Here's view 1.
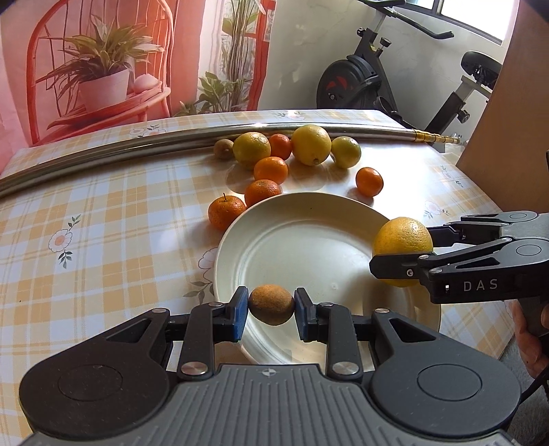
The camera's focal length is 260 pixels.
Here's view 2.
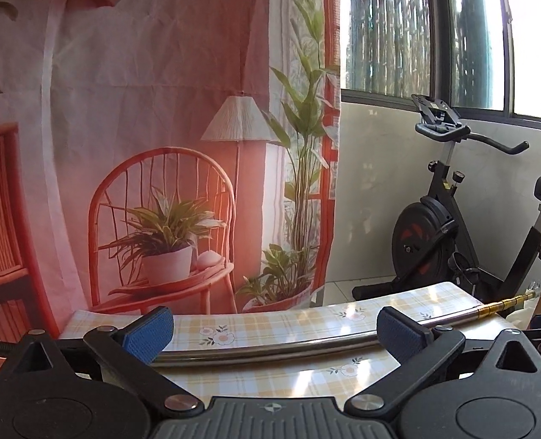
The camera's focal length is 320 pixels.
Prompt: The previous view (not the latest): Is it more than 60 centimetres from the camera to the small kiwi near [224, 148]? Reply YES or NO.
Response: NO

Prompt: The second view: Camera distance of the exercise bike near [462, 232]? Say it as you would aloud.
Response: one hundred twelve centimetres

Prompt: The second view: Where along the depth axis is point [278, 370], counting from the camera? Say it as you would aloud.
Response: forty-six centimetres

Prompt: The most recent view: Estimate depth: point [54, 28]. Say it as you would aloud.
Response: forty-two centimetres

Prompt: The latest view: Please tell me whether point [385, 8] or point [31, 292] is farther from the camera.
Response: point [385, 8]

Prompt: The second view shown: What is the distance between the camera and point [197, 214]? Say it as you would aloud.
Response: seventy-eight centimetres

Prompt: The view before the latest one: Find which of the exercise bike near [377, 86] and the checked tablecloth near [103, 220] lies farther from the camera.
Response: the exercise bike

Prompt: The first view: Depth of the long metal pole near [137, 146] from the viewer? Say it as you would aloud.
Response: twenty-nine centimetres

